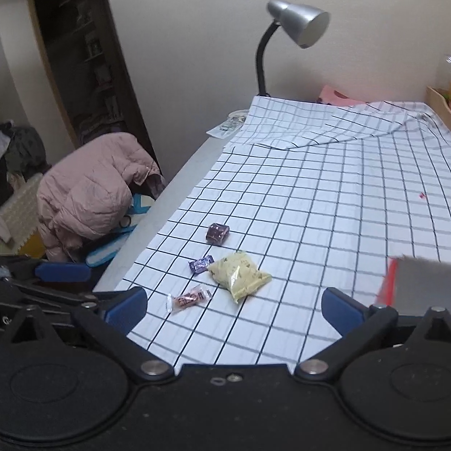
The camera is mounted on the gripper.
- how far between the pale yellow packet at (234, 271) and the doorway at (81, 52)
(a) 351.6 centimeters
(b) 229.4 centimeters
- (a) 351.6 centimeters
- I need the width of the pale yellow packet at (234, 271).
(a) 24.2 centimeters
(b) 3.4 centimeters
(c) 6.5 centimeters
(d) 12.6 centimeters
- (c) 6.5 centimeters
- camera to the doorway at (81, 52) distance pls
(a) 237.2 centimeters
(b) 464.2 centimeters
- (a) 237.2 centimeters
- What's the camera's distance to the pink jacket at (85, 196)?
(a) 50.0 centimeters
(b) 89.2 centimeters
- (b) 89.2 centimeters
